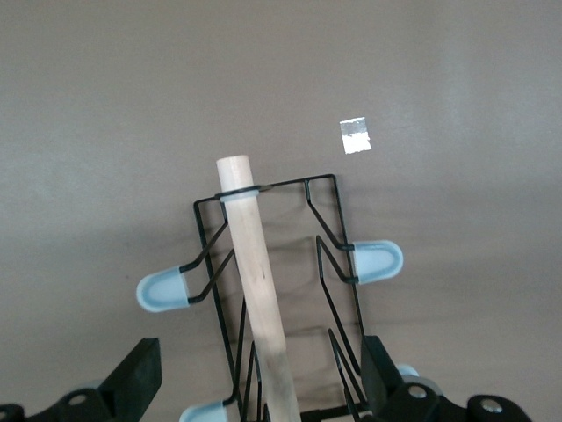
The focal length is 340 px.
| distance between pixel (492, 35) and the white tape square at (355, 135) | 149 mm |
| range to pixel (519, 196) | 311 mm |
| closer to viewer the rod at (259, 289) vs pixel (313, 281) | the rod at (259, 289) |
| pixel (252, 367) observed depth | 327 mm |
